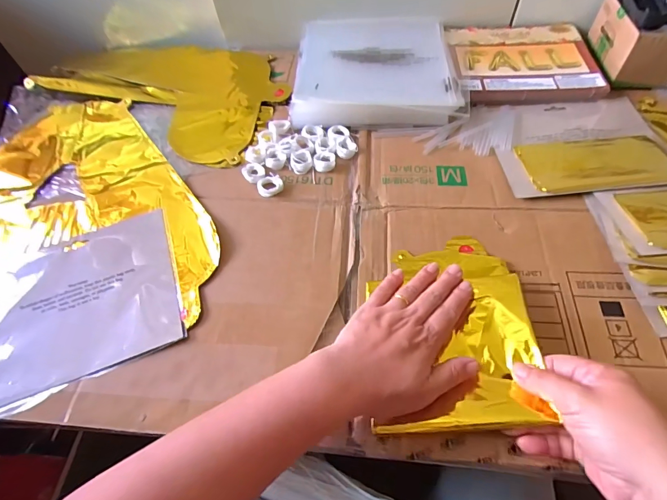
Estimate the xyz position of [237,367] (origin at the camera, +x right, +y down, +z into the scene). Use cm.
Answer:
(-8.8, 10.7, 34.7)

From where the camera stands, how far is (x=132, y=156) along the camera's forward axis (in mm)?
530

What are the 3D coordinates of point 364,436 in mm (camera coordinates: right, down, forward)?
(25, 154, 315)

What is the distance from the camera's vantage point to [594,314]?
35.1 centimetres

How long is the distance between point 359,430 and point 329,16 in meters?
0.664

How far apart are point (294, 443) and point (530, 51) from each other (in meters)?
0.601

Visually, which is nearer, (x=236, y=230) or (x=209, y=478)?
(x=209, y=478)

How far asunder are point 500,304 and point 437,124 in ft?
0.880

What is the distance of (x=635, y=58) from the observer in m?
0.486

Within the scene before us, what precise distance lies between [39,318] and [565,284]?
0.536 m

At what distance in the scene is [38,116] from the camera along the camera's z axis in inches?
23.57

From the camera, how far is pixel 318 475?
1.486 ft

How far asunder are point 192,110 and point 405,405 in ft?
1.640

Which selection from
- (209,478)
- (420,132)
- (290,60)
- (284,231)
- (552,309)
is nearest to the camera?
(209,478)

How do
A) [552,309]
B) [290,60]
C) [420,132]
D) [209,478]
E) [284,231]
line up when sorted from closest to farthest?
[209,478] → [552,309] → [284,231] → [420,132] → [290,60]

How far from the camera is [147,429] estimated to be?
32.8 centimetres

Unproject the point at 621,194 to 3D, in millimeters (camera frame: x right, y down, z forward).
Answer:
(305, -59, 403)

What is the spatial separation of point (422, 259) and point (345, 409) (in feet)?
0.584

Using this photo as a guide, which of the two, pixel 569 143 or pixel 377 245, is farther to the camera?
pixel 569 143

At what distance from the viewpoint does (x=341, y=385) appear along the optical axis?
27.2cm

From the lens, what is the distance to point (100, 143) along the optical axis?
538 millimetres

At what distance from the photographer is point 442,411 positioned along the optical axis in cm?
31.2
